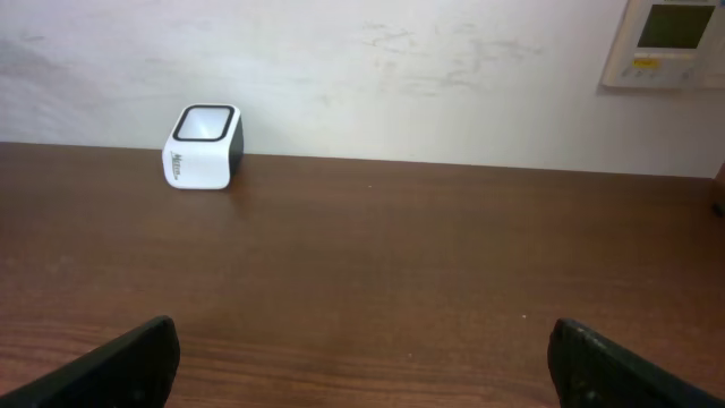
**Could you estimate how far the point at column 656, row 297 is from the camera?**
approx. 36 cm

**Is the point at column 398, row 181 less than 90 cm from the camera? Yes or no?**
yes

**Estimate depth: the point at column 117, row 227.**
approx. 43 cm

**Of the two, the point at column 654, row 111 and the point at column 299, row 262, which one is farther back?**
the point at column 654, row 111

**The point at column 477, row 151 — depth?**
approx. 61 cm

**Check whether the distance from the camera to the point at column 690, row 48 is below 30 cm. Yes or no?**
no

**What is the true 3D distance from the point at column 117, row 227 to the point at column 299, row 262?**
approx. 23 cm

